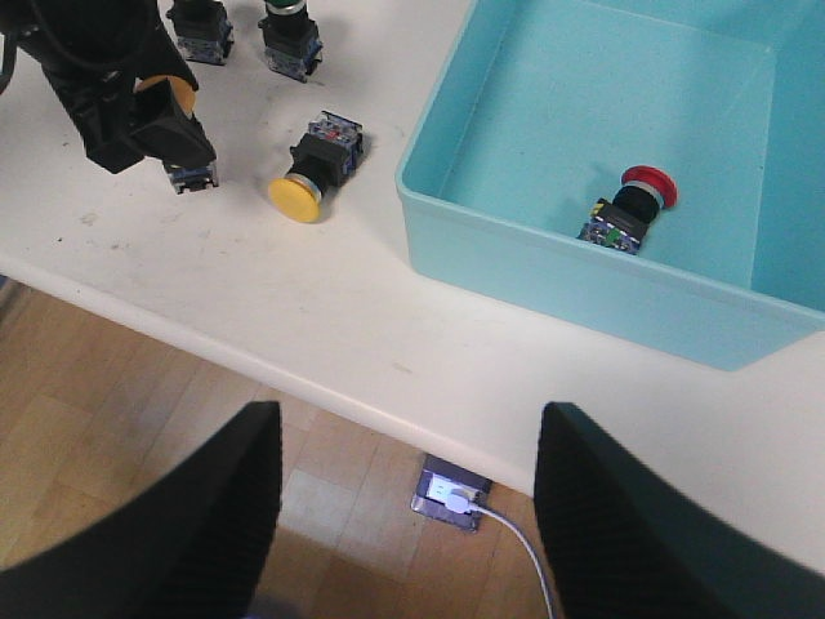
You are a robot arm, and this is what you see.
Question: Is the box located at (x=560, y=93) closer to the image's right edge than to its left edge?
Answer: yes

Question: If the aim is to nudge the red cap located at (x=649, y=174) so it ends up nearer the yellow button located at (x=290, y=196), should the gripper contact the red cap located at (x=649, y=174) on its left or right side from the camera's perspective?
Answer: right

Question: To slide the red cap located at (x=649, y=174) toward the yellow button located at (x=290, y=196), which way should I push it, right or left, from the camera's view?
Answer: left

Question: In which direction, left or right, would the box located at (x=560, y=93) travel across the frame if it were taken away from the middle?
Answer: right

